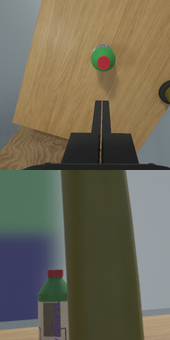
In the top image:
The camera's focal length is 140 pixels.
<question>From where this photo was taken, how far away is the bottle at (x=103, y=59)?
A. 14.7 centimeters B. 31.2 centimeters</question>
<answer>B</answer>
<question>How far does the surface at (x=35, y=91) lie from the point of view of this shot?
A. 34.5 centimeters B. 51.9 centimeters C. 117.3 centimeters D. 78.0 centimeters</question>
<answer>B</answer>
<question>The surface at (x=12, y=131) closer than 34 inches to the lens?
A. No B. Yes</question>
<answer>A</answer>
